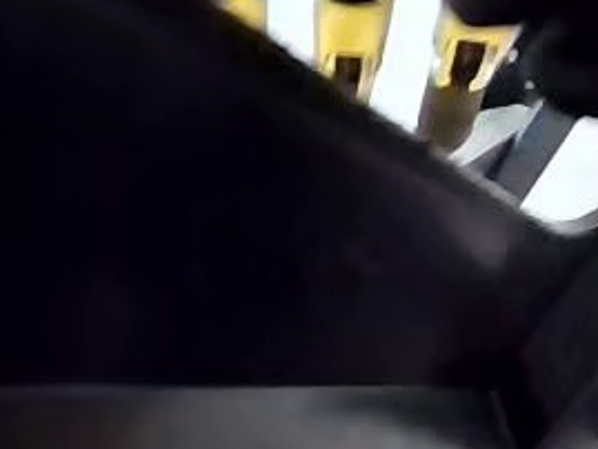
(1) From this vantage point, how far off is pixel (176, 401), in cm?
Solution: 8.5cm.
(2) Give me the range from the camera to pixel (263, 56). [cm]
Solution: 7.2cm.
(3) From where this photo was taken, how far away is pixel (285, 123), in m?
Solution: 0.075m.
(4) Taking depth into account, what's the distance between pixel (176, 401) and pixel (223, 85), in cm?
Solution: 4.0cm.
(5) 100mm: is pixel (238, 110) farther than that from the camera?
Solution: Nope.
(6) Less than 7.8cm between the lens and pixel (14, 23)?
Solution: Yep.
